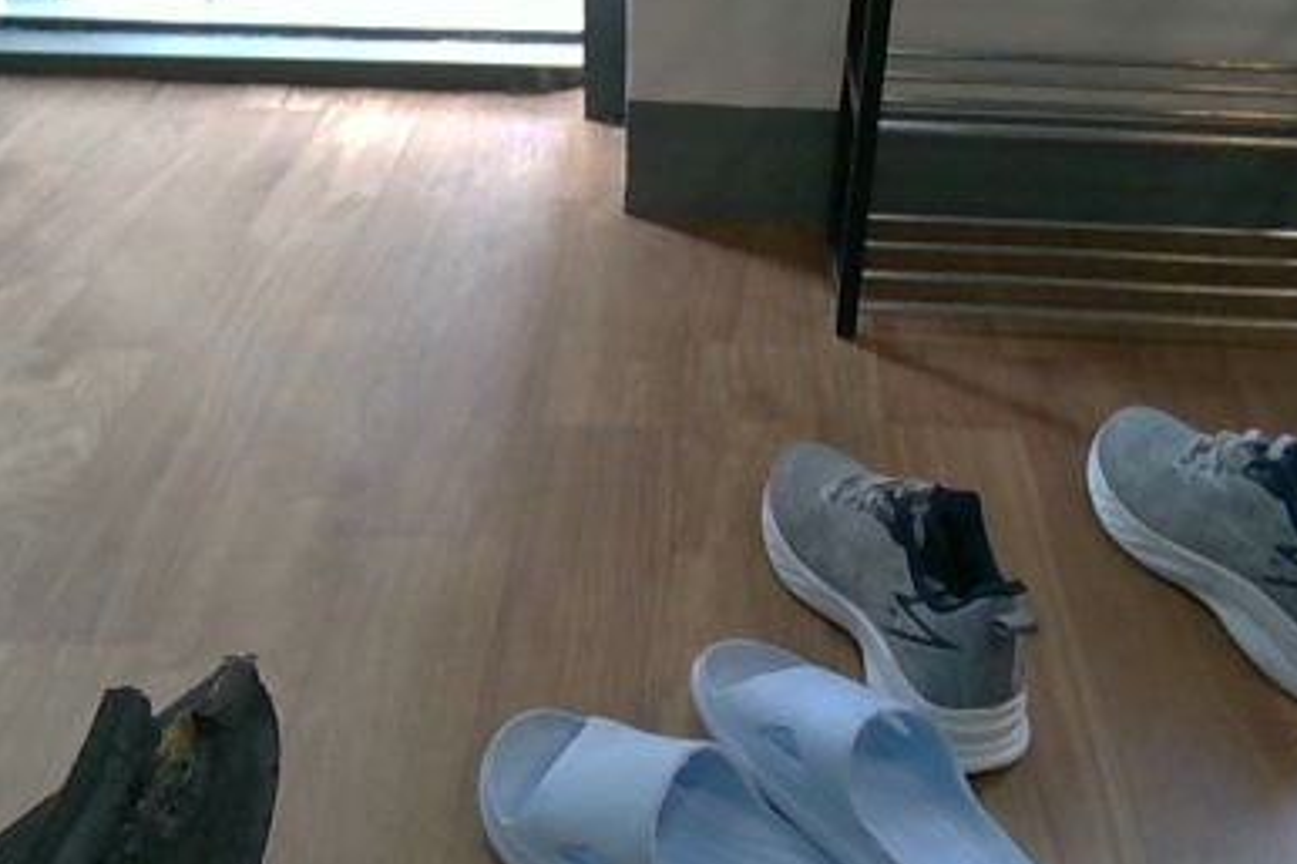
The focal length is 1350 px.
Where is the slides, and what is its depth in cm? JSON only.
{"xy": [871, 801], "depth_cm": 66.8}
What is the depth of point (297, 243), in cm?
128.9
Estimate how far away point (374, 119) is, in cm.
156.3
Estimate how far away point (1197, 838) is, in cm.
71.4
